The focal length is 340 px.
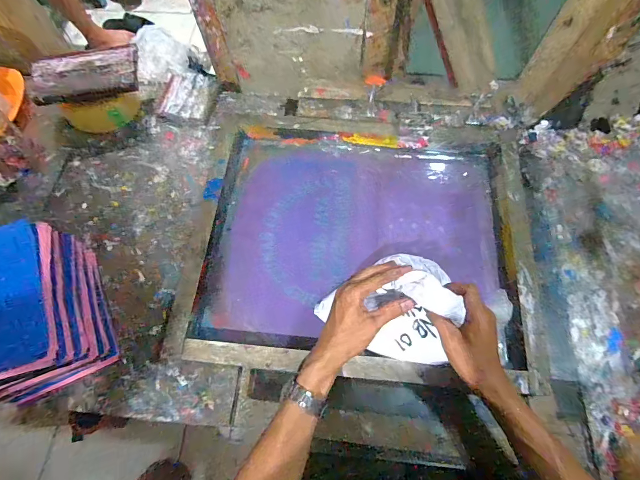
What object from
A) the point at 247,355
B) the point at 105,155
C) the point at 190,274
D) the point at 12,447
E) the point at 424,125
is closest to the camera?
the point at 247,355

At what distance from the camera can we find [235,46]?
0.72 metres

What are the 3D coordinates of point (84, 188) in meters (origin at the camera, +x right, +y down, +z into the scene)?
(-0.454, -0.099, 0.661)

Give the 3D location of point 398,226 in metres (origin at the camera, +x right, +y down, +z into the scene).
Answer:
(0.142, -0.025, 0.621)

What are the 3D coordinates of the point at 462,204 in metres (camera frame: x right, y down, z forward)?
(0.264, -0.066, 0.635)

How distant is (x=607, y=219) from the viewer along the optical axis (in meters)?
0.61

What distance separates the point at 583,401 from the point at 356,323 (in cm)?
37.5

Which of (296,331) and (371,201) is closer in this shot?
(296,331)

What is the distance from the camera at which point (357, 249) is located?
23.96 inches

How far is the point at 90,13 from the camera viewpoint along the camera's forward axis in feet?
5.33

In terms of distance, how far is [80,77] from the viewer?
0.65 m

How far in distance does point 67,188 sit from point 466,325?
738mm

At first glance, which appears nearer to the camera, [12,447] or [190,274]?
[190,274]

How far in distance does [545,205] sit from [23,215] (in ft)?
3.10

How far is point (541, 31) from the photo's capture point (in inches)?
29.12

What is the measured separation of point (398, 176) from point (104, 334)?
0.56m

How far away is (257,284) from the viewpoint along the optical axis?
58.7 cm

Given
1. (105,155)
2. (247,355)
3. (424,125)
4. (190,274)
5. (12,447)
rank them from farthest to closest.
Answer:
(12,447)
(105,155)
(424,125)
(190,274)
(247,355)

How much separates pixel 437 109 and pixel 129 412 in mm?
767

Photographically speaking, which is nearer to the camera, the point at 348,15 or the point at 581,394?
the point at 581,394

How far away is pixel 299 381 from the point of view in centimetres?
41.3

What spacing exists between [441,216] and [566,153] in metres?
0.29

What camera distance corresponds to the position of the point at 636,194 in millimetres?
632
